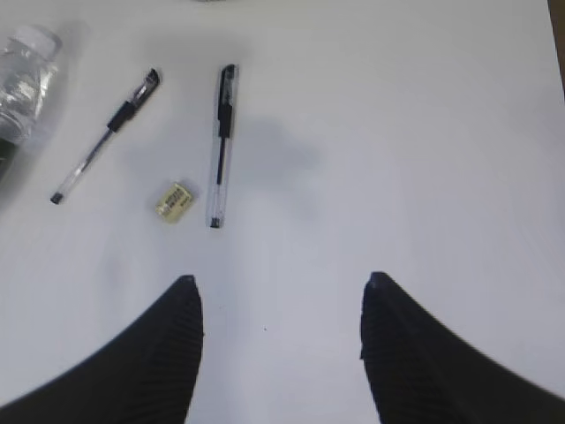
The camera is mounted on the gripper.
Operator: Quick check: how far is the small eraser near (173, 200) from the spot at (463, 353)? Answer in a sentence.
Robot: Between the small eraser near (173, 200) and the spot at (463, 353), the distance is 33.4 cm.
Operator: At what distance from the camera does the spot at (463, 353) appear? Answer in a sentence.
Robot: From the viewpoint of this photo, the spot at (463, 353) is 7.9 cm away.
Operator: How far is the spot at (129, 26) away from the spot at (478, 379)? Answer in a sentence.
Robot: A straight line from the spot at (129, 26) to the spot at (478, 379) would be 43.4 cm long.
